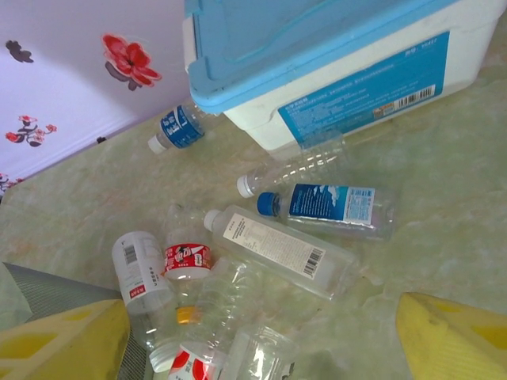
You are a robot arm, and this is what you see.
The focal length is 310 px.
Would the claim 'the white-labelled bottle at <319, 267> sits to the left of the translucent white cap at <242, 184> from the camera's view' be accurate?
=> no
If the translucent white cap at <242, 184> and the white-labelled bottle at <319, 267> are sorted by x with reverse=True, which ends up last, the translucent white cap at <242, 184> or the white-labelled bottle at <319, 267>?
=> the translucent white cap
